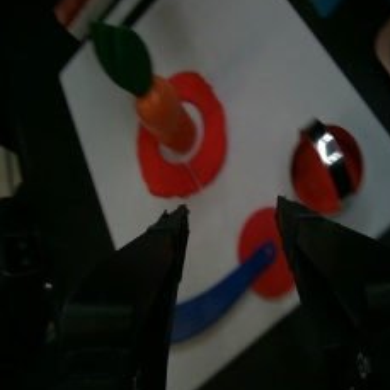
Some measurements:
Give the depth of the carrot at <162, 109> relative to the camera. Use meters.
~0.240 m
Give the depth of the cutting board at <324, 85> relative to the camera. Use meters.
~0.259 m
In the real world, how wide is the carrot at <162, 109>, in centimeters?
~3.7 cm
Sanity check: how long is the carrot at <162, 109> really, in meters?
~0.074 m
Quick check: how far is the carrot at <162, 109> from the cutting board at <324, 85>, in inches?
~6.1 in
